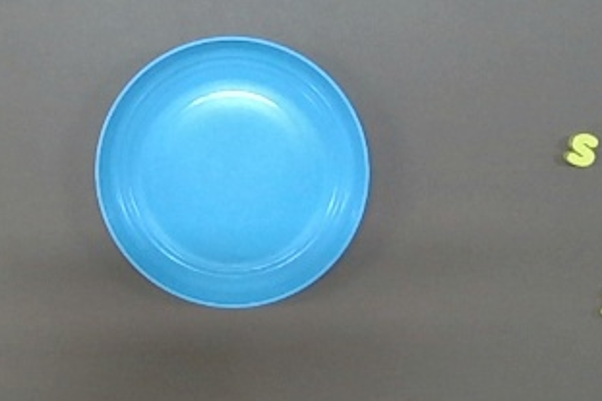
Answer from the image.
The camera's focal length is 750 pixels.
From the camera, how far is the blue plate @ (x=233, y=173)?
56.3 centimeters or so.
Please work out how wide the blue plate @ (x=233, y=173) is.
I'd put it at 19.9 centimeters.
